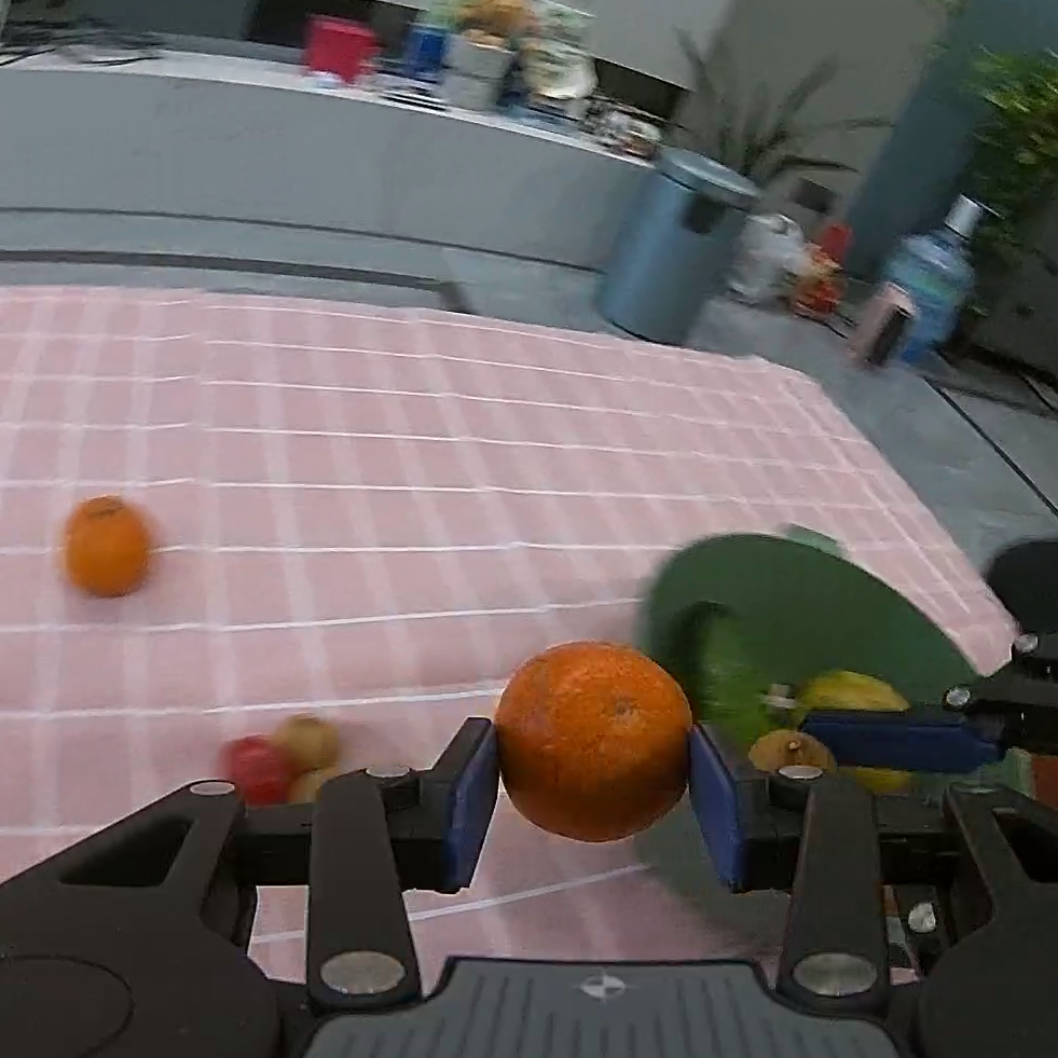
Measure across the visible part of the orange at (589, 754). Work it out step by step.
Real span: about 3.8 cm
Endpoints: (581, 839), (602, 642)
Apparent span = sqrt((602 - 581)^2 + (839 - 642)^2) = 198 px
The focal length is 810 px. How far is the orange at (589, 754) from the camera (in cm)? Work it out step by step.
Depth = focal length * real span / apparent span = 810 * 3.8 / 198 = 15.5 cm
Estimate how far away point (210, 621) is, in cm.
31.3
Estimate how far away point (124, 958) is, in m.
0.05
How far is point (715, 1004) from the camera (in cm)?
5.6
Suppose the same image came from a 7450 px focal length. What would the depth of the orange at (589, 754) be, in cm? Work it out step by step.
Depth = focal length * real span / apparent span = 7450 * 3.8 / 198 = 143.0 cm
